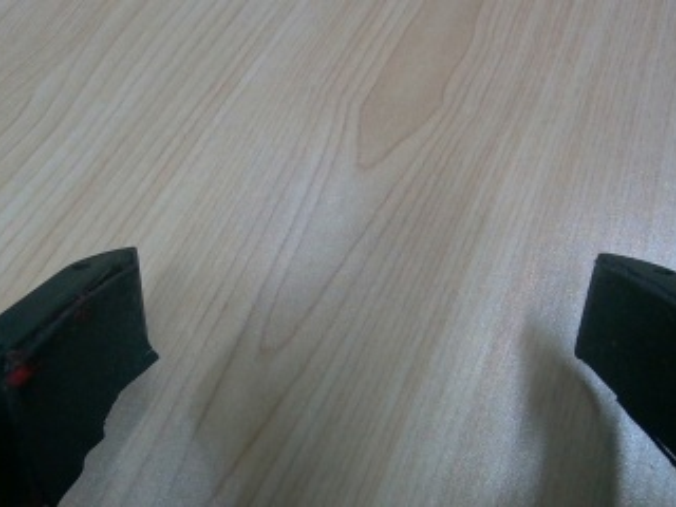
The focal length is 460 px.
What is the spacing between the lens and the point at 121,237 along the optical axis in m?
0.131

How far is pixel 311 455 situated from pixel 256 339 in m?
0.030

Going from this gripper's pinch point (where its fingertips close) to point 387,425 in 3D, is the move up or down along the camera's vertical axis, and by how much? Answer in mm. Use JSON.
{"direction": "down", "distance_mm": 30}

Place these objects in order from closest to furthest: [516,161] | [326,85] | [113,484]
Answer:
[113,484] < [516,161] < [326,85]

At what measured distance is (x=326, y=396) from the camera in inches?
4.09

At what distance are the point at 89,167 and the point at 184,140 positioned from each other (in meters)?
0.032

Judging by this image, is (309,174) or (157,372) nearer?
(157,372)

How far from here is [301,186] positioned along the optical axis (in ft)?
0.435

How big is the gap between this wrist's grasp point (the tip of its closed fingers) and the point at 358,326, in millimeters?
10

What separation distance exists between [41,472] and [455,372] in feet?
0.261

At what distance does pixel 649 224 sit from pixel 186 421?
122mm

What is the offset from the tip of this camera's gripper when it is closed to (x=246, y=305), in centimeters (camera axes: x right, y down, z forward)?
(-2.8, 0.6, 0.3)

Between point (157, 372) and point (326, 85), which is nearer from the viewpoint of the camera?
point (157, 372)

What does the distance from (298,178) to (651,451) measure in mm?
105

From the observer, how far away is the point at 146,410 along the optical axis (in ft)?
0.347

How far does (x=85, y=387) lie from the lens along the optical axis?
0.231 ft

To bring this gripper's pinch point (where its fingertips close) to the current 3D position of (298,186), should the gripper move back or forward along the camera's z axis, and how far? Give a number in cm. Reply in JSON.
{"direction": "forward", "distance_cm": 1.9}

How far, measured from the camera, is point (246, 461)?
99 mm

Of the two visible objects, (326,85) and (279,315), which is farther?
(326,85)

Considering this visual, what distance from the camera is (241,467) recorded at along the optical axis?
0.098m

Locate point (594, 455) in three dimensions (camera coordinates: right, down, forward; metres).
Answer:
(0.052, 0.041, 0.094)

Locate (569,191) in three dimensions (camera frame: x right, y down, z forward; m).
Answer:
(0.061, -0.016, 0.124)

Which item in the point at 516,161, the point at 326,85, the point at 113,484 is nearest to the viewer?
the point at 113,484

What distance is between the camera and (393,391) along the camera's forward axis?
0.338ft

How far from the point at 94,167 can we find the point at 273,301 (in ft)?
0.262

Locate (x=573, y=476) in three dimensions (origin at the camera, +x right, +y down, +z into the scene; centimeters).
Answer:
(4.7, 4.4, 9.2)

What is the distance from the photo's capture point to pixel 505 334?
10.7cm
